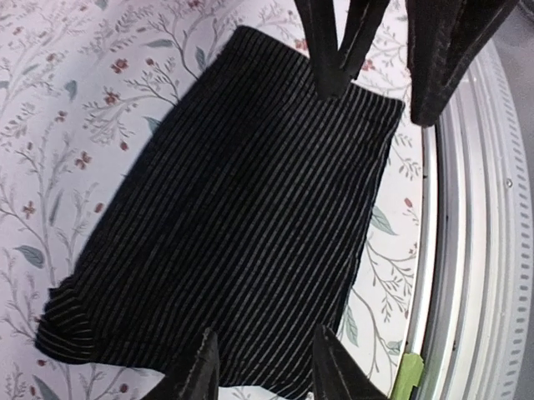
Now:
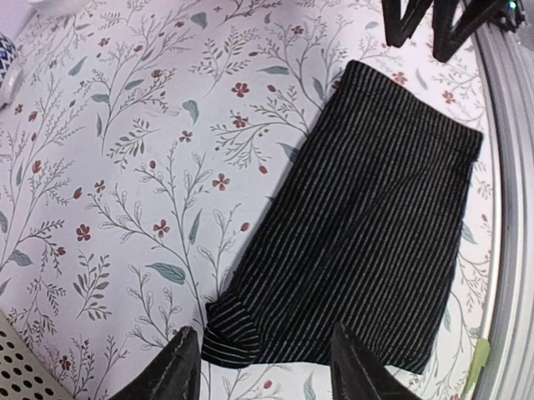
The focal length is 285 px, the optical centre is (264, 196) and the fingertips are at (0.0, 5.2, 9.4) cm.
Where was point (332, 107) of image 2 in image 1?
[206, 74]
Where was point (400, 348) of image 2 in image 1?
[270, 367]
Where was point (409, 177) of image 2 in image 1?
[290, 151]
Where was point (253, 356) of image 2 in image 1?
[87, 352]
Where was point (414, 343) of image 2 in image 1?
[289, 362]
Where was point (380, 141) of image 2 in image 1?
[258, 110]
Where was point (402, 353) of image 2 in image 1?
[273, 374]
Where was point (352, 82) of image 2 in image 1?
[234, 47]
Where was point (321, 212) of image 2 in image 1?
[170, 192]
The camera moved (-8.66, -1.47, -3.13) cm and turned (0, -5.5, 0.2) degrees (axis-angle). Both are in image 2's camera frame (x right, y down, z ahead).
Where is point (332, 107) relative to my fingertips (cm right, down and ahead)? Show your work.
In image 1: (206, 74)
Lens distortion: too large to triangulate
Depth ≈ 24.0 cm
Right of the camera ≈ 6.0 cm
Down from the camera ≈ -7.9 cm
Offset = (right, down, depth) - fingertips = (6.0, -7.9, 24.0) - (0.0, 5.2, 9.4) = (6.0, -13.1, 14.6) cm
Between the fingers? no
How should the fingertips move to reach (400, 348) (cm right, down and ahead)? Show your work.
In image 1: (270, 367)
Lens distortion: too large to triangulate
Depth ≈ 18.5 cm
Right of the camera ≈ 10.7 cm
Down from the camera ≈ 12.1 cm
Offset = (right, down, depth) - fingertips = (10.7, 12.1, 18.5) - (0.0, 5.2, 9.4) = (10.7, 6.9, 9.1) cm
Between the fingers? no
